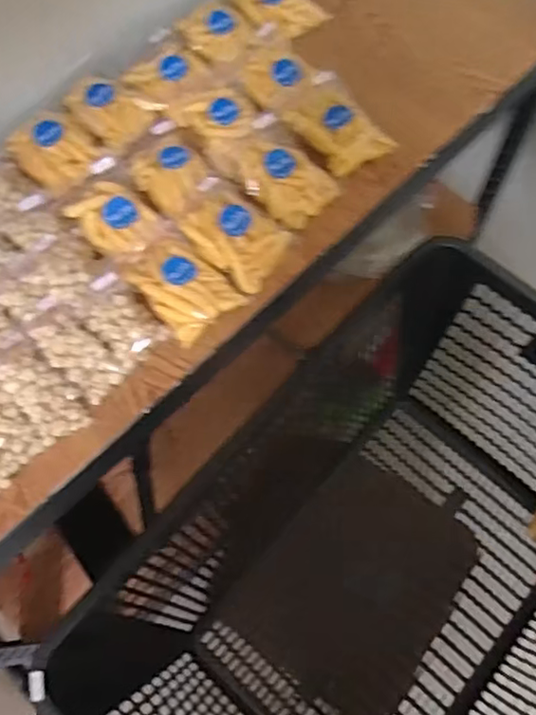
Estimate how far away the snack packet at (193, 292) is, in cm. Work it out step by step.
Endpoints: (150, 247), (212, 323)
True size ≈ 8.4 cm
Size in the image = √((212 − 150)² + (323 − 247)²) = 98 px
Focal length ≈ 610 px
Distance = focal length × true size / size in the image = 610 × 8.4 / 98 = 52.3 cm
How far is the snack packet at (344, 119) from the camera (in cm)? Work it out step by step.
Endpoints: (300, 89), (368, 162)
True size ≈ 9.6 cm
Size in the image = √((368 − 300)² + (162 − 89)²) = 100 px
Distance = focal length × true size / size in the image = 610 × 9.6 / 100 = 58.6 cm
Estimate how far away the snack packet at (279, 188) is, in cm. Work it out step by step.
Endpoints: (207, 140), (307, 224)
True size ≈ 12.2 cm
Size in the image = √((307 − 207)² + (224 − 140)²) = 131 px
Distance = focal length × true size / size in the image = 610 × 12.2 / 131 = 56.8 cm
